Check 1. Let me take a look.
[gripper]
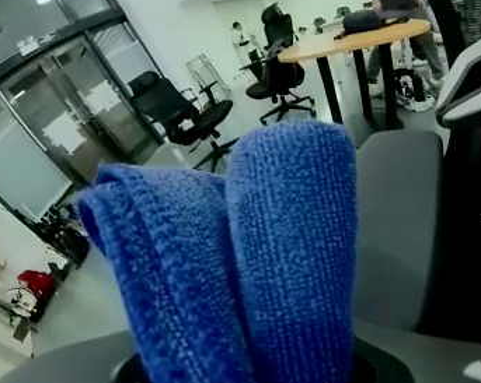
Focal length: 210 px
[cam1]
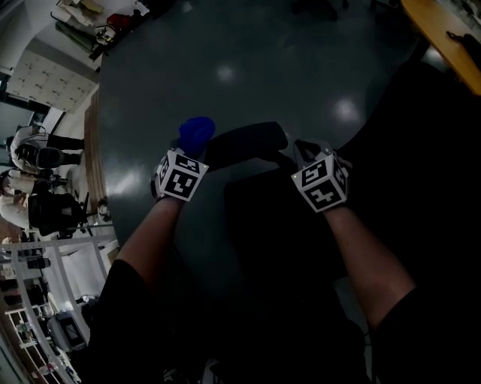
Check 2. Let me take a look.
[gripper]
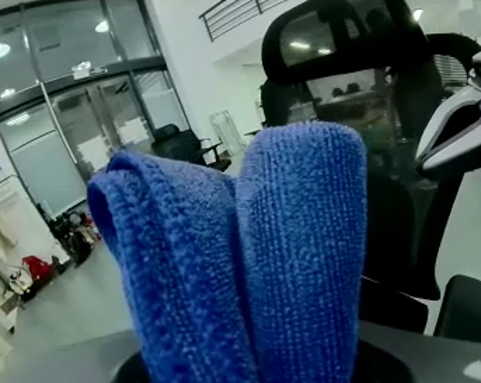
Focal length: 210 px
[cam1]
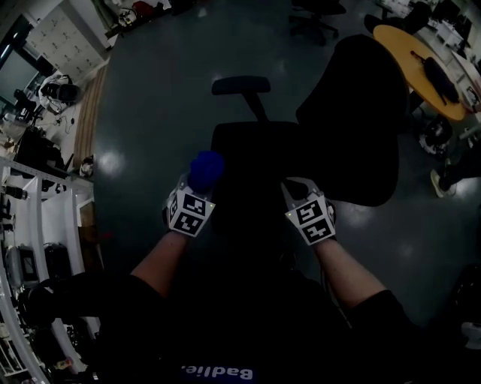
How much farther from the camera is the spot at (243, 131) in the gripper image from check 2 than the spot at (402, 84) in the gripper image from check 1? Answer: 4.67 metres.
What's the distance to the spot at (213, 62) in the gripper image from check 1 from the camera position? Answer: About 4.88 metres.
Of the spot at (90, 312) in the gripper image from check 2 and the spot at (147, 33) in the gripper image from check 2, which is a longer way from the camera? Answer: The spot at (147, 33) in the gripper image from check 2.
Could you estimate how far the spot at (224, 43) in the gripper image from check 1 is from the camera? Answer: About 5.09 metres.
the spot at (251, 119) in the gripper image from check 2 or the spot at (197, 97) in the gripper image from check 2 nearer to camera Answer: The spot at (197, 97) in the gripper image from check 2.
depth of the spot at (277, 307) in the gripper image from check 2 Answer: About 0.10 metres.
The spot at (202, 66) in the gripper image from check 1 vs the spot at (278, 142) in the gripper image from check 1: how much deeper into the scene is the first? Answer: About 4.48 metres.
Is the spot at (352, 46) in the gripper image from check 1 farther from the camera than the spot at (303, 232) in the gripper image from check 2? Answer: Yes.
